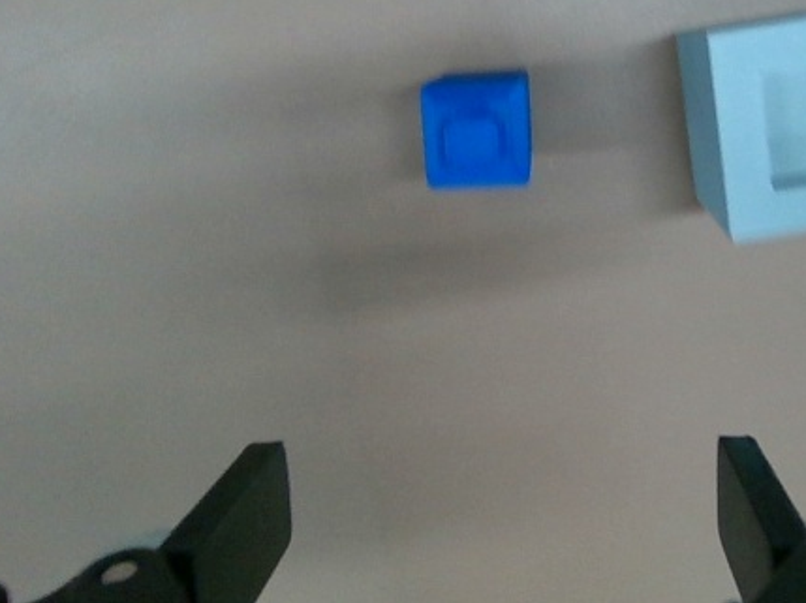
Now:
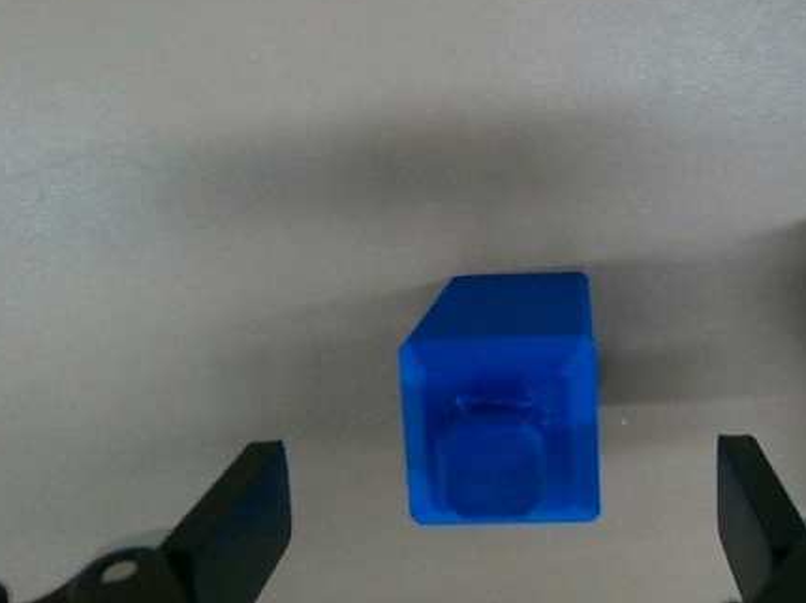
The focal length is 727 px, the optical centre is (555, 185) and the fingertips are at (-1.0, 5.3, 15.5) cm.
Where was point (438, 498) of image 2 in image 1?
[444, 167]
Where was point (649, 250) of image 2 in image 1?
[565, 58]
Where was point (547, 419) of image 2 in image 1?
[501, 121]
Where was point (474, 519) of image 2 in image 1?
[464, 173]
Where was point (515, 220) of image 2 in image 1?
[482, 38]
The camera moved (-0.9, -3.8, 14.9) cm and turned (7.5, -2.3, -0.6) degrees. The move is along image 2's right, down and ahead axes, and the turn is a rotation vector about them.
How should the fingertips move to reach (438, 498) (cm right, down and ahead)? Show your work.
In image 1: (444, 167)
Lens distortion: small
Without the rotation = (444, 167) rotated by (-7.5, 2.3, 0.6) degrees = (473, 261)
Shift in y = 261 − 498 = -237 px
Pixels from centre = 261 − 185 = 76 px
Depth = (focal length × move down − pixels from centre × move ahead) / shift = (727 × (-3.8) − 76 × 14.9) / (-237) = (-2762.6 − 1132.4) / (-237) = -3895 / (-237) = 16.4 cm
Right of the camera = (x − centre x) × depth / focal length = (438 − 555) × 16.4 / 727 = -2.6 cm
Down from the camera = (y − centre y) × depth / focal length = (498 − 185) × 16.4 / 727 = 7.1 cm
Offset = (right, down, depth) − fingertips = (-2.6, 7.1, 16.4) − (-1.0, 5.3, 15.5) = (-1.6, 1.8, 0.9) cm
If I closed now, would that point be between the fingertips? no
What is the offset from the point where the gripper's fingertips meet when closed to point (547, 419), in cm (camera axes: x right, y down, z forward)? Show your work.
In image 1: (501, 121)
Lens distortion: small
Without the rotation = (501, 121) rotated by (-7.5, 2.3, 0.6) degrees = (531, 216)
Shift in y = 216 − 419 = -203 px
Pixels from centre = 216 − 185 = 31 px
Depth = (focal length × move down − pixels from centre × move ahead) / shift = (727 × (-3.8) − 31 × 14.9) / (-203) = (-2762.6 − 461.9) / (-203) = -3224.5 / (-203) = 15.9 cm
Right of the camera = (x − centre x) × depth / focal length = (547 − 555) × 15.9 / 727 = -0.2 cm
Down from the camera = (y − centre y) × depth / focal length = (419 − 185) × 15.9 / 727 = 5.1 cm
Offset = (right, down, depth) − fingertips = (-0.2, 5.1, 15.9) − (-1.0, 5.3, 15.5) = (0.8, -0.2, 0.4) cm
If I closed now, would that point be between the fingertips? yes
